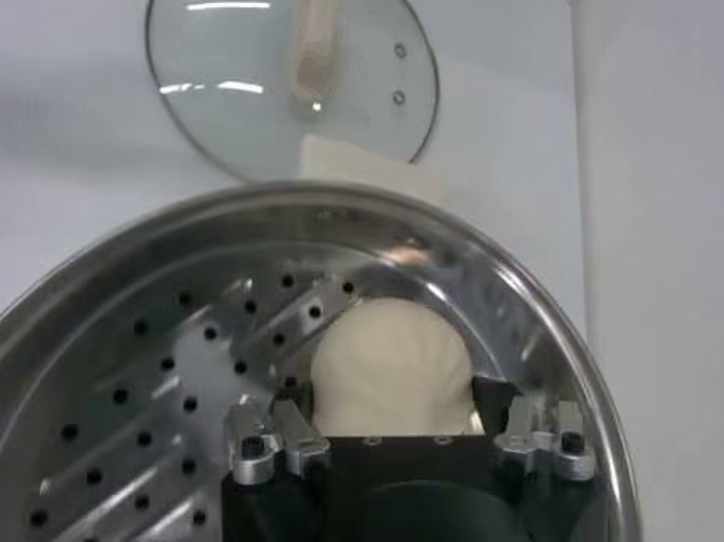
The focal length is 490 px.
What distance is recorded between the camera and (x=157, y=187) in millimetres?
408

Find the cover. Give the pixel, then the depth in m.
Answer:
[292, 67], 0.460 m

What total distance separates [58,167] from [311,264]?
250 millimetres

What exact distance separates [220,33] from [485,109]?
0.944 feet

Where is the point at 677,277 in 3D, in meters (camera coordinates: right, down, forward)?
(0.300, 0.006, 0.450)

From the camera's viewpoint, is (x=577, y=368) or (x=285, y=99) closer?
(x=577, y=368)

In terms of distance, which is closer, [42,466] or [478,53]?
[42,466]

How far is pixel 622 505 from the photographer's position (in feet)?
0.798

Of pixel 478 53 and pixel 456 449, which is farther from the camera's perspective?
pixel 478 53

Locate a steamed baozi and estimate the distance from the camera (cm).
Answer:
(388, 367), 22.5 cm

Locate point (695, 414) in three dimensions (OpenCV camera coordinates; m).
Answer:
(0.294, 0.127, 0.414)

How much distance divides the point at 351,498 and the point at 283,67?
43.1 centimetres

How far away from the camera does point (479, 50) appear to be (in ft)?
1.839

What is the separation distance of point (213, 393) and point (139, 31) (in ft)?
1.155

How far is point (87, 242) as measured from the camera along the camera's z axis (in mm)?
384

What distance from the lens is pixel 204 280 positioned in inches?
10.16

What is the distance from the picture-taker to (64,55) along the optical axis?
0.409 m

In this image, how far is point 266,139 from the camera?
0.448m

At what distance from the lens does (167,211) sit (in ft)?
0.717
